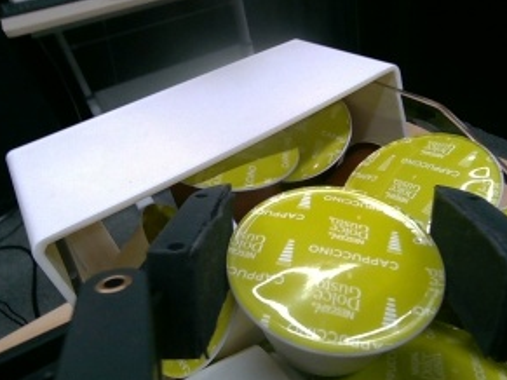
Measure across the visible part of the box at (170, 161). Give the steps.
Real size ≈ 13.4 cm
Opposite edges: (28, 233), (376, 59)
Apparent size = √((376 − 28)² + (233 − 59)²) = 389 px
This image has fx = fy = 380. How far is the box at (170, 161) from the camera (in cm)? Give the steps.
Depth = focal length × real size / apparent size = 380 × 13.4 / 389 = 13.1 cm
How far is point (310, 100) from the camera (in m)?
0.14
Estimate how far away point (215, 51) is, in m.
1.75
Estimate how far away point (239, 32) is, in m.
1.68
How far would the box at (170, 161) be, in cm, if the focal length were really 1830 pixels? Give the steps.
Depth = focal length × real size / apparent size = 1830 × 13.4 / 389 = 63.0 cm
